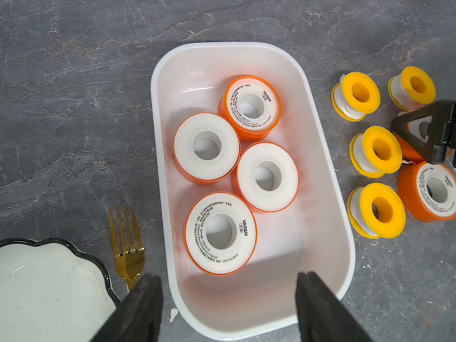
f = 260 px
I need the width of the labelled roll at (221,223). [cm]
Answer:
I'd estimate 7.0 cm.
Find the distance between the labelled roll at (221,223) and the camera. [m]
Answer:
The labelled roll at (221,223) sits about 0.257 m away.
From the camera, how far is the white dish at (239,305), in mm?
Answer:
That's 238 mm.
